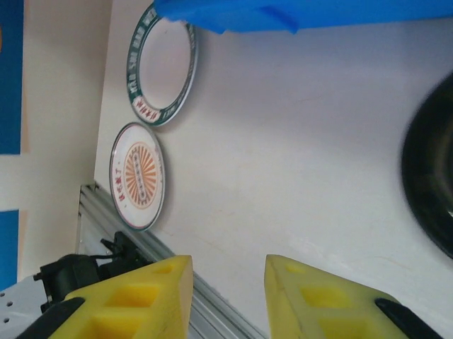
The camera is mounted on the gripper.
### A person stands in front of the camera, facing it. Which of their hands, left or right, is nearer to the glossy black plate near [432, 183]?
left

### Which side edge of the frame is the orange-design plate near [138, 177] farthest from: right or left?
right

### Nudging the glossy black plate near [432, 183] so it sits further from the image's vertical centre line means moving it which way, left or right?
right

